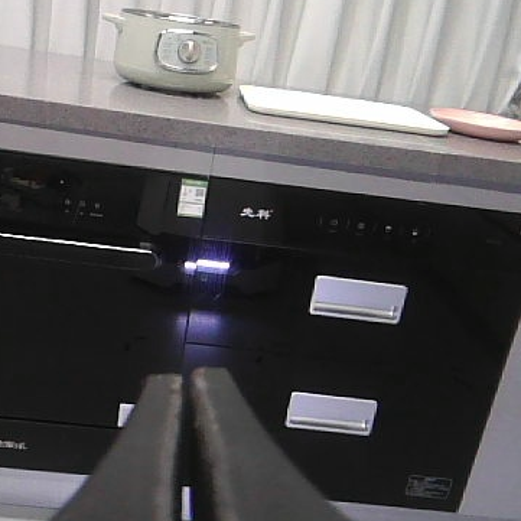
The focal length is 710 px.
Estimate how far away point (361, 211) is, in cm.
121.2
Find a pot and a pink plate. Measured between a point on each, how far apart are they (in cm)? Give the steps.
Pot: pixel (173, 52), depth ~ 130.5 cm
Pink plate: pixel (478, 124), depth ~ 133.0 cm
Gap across the image ~ 57.8 cm
Depth gap = 133.0 - 130.5 = 2.5 cm
Distance = sqrt(gap across the image**2 + depth gap**2) = sqrt(57.8**2 + 2.5**2) = 57.9 cm
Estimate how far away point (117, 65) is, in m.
1.385
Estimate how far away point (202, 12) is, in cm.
172.4
